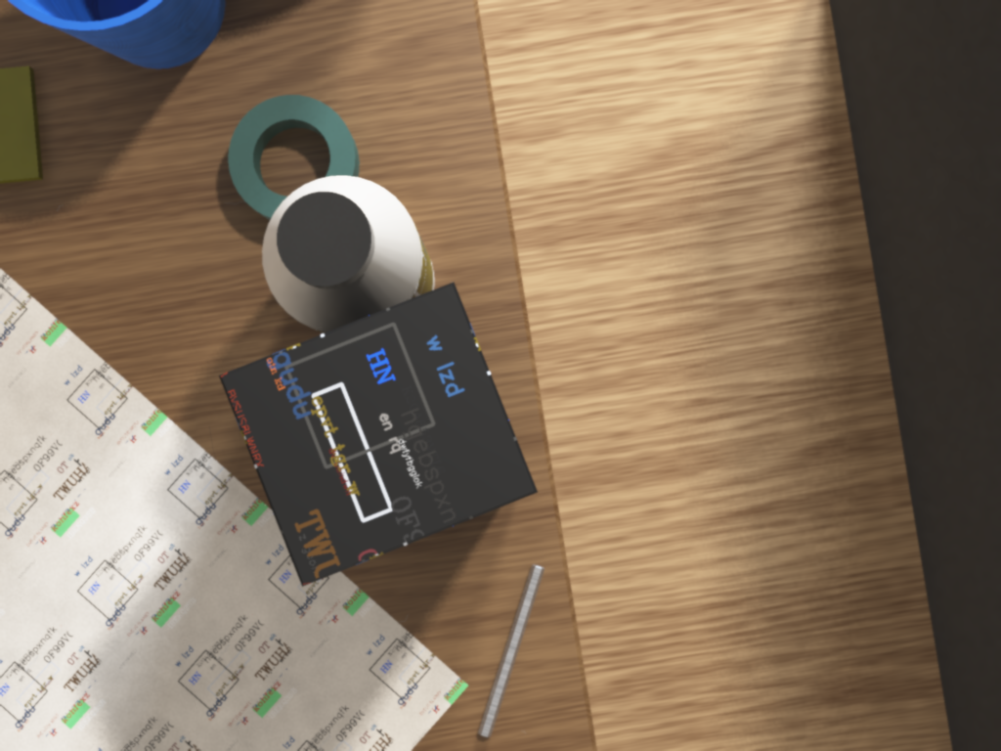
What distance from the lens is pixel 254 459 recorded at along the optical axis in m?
0.444

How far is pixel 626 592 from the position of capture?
142.4 centimetres

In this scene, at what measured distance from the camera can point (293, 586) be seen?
2.096ft

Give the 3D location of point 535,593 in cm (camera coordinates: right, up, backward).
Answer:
(1.5, -9.1, -63.5)

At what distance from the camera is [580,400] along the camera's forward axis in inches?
56.22

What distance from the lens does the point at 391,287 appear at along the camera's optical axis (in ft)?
1.685

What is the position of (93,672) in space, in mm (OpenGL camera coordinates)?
(-172, -125, -638)

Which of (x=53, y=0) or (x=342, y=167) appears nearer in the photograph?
(x=53, y=0)

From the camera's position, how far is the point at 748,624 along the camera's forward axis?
4.671 feet

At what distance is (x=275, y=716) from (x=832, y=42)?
100.7 centimetres

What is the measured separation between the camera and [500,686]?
633 millimetres

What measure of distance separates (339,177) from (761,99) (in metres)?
0.978

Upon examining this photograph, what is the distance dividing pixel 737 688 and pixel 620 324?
0.361m

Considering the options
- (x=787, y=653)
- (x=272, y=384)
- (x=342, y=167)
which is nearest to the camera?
(x=272, y=384)

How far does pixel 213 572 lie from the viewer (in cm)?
63.9

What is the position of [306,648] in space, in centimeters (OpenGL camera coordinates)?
(-8.2, -11.5, -63.8)

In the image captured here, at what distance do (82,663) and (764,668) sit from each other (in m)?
0.906

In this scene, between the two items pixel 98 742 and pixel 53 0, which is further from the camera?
pixel 98 742

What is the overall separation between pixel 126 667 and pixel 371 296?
22.9 cm

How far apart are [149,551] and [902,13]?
829 mm

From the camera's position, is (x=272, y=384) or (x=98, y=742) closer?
(x=272, y=384)

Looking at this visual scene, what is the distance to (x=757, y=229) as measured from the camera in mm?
1431

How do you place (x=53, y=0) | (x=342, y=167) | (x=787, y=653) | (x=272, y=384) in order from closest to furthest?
1. (x=272, y=384)
2. (x=53, y=0)
3. (x=342, y=167)
4. (x=787, y=653)
